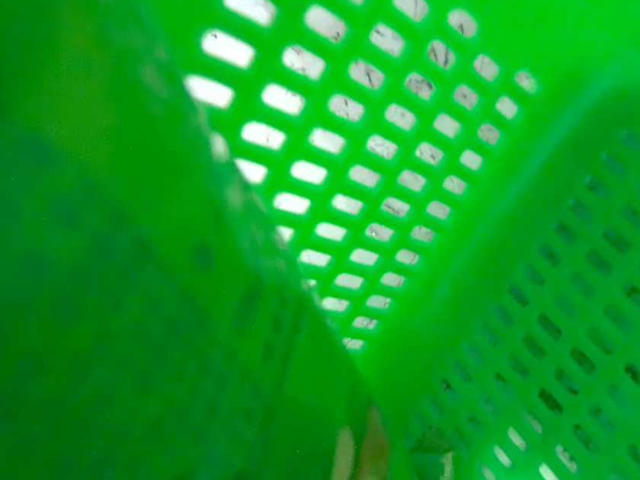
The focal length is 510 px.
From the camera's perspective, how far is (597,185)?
112 mm

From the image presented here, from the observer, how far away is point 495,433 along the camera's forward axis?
0.416 feet

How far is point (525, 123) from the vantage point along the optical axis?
11.7cm

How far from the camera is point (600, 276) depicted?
110mm

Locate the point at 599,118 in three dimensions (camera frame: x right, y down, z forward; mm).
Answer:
(67, -28, 112)

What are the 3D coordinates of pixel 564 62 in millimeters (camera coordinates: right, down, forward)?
(55, -38, 107)

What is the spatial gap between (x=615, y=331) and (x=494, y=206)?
0.138 feet

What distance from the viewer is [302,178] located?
0.111 meters

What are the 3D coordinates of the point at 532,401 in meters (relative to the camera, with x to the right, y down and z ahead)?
(0.054, 0.039, 0.120)

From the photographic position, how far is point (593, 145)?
0.113 meters

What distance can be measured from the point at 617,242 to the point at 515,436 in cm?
5.4

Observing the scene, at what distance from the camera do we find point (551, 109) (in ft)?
0.377

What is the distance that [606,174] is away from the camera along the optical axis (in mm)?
111

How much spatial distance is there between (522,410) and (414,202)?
57 mm

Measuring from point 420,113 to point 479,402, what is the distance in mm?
73

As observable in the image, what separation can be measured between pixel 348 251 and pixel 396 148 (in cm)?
2.6

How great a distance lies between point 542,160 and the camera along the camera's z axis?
12.1cm

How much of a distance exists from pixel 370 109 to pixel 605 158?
2.27 inches
